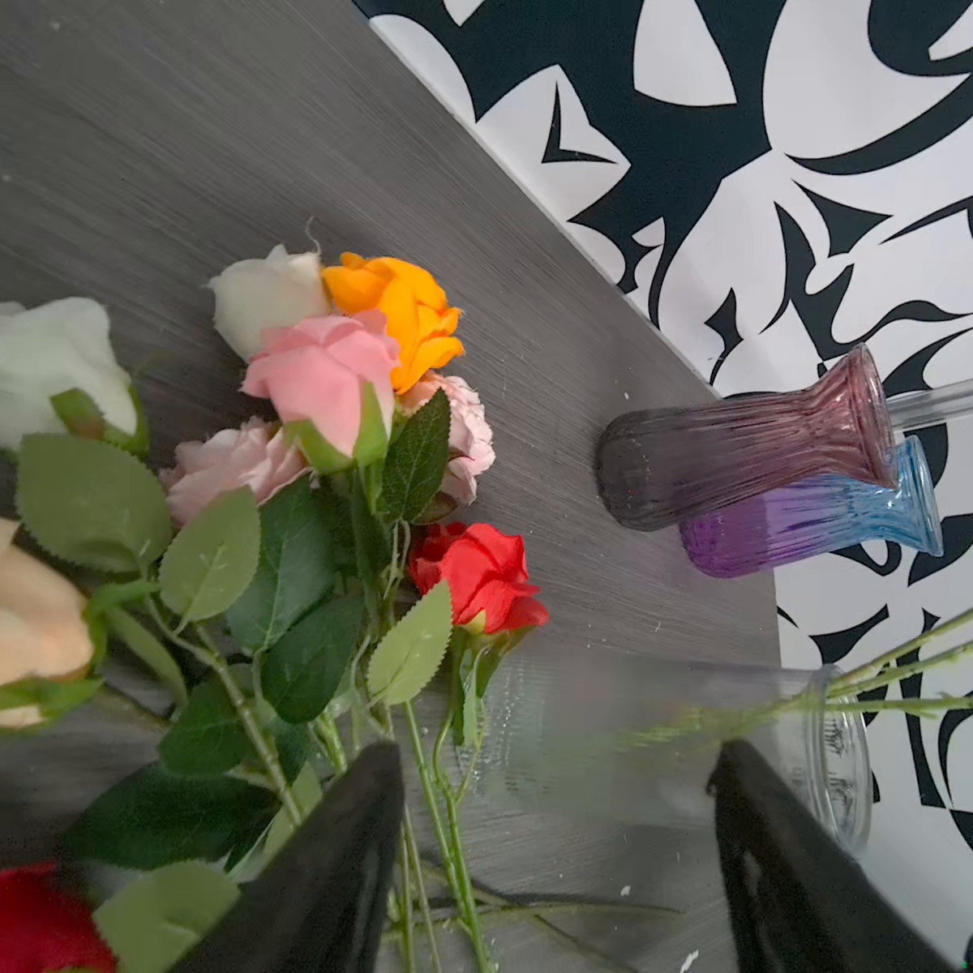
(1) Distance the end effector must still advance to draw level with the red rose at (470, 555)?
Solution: 17.2 cm.
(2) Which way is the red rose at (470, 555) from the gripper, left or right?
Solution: Left.
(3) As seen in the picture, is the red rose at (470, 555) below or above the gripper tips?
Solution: Above.
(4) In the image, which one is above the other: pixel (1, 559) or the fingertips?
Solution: Pixel (1, 559).
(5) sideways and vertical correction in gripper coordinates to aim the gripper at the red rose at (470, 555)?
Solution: Left 4.0 cm and down 7.8 cm.
